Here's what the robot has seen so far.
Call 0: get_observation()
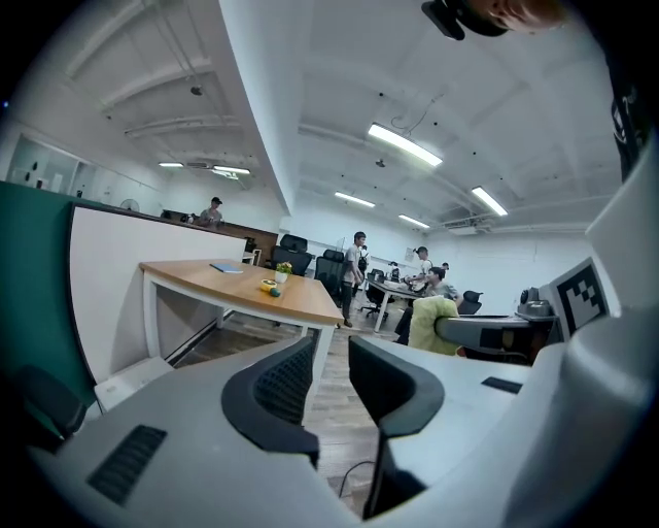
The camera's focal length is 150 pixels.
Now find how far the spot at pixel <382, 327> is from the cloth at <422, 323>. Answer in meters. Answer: about 3.05 metres
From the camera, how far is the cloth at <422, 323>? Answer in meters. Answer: about 0.17 metres
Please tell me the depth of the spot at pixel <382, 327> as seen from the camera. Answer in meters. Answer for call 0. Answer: about 2.82 metres
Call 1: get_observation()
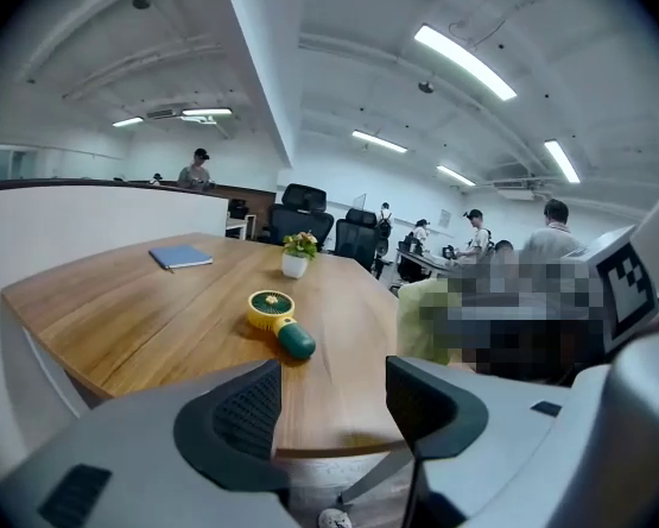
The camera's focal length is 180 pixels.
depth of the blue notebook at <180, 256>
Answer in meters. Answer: about 0.49 metres
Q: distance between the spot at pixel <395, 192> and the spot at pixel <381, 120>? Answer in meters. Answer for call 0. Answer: about 2.82 metres
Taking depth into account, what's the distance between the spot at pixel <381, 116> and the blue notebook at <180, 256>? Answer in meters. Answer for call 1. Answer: about 4.63 metres
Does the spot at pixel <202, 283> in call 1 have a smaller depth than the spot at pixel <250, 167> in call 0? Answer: yes
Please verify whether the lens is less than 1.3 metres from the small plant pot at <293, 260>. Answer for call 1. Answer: yes
